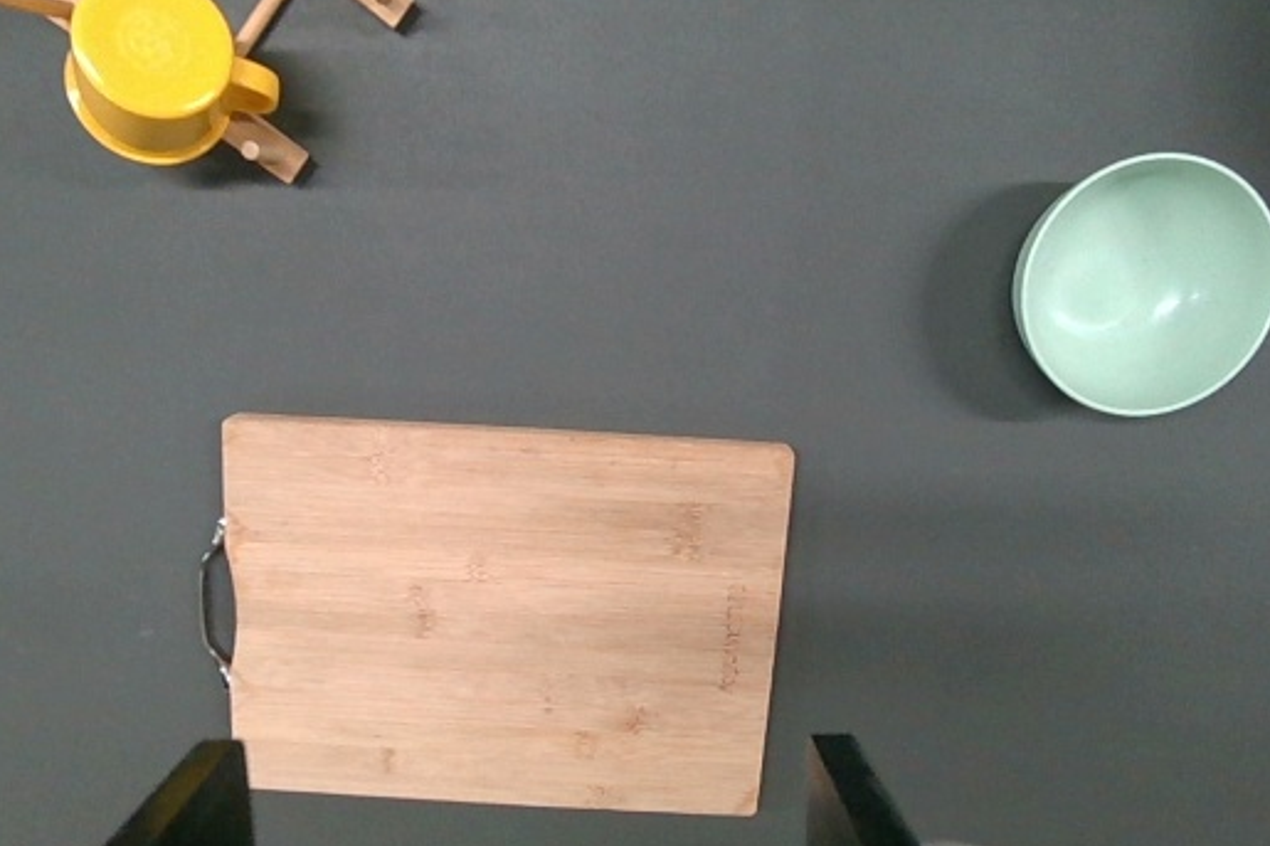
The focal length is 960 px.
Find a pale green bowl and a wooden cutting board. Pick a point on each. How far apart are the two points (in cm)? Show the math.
Pale green bowl: pixel (1155, 284), depth ≈ 53.2 cm
Wooden cutting board: pixel (506, 605), depth ≈ 57.2 cm
Gap in the image plane ≈ 41.1 cm
Depth gap = 57.2 − 53.2 = 4.0 cm
Distance = √(gap in the image plane² + depth gap²) = √(41.1² + 4.0²) = 41.3 cm
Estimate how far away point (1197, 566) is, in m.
0.58
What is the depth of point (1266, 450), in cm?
56.2
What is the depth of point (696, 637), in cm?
57.4
